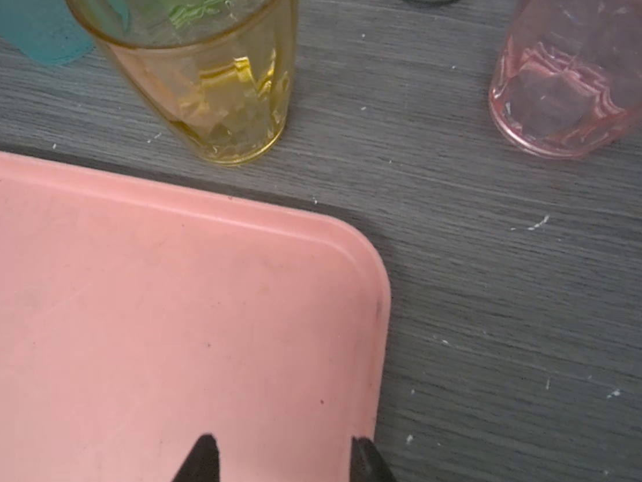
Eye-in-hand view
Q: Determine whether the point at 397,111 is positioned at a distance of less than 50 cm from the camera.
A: yes
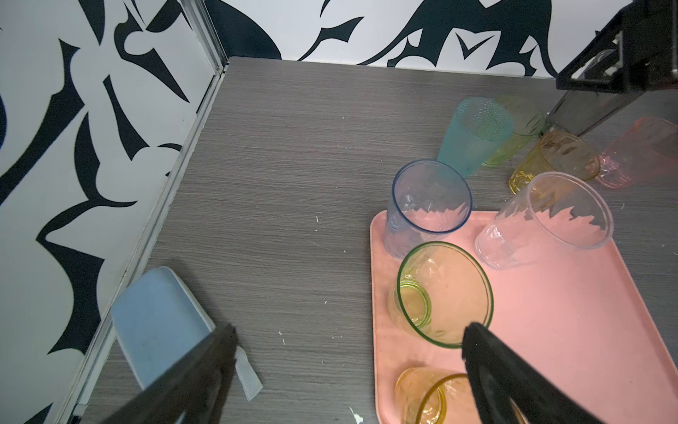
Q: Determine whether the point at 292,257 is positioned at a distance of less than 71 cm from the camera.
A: yes
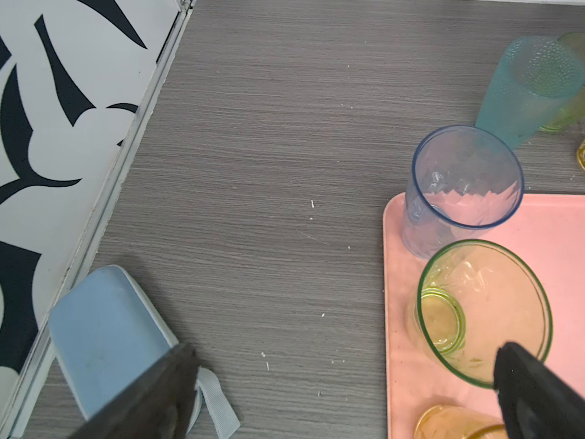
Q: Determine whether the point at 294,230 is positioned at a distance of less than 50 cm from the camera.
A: yes
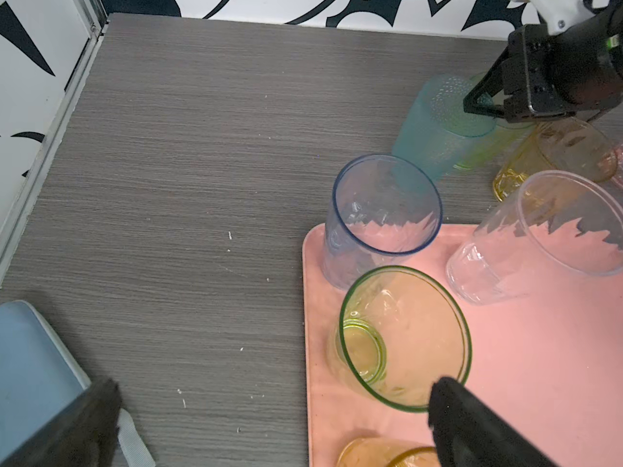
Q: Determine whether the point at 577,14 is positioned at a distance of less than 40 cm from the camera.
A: yes
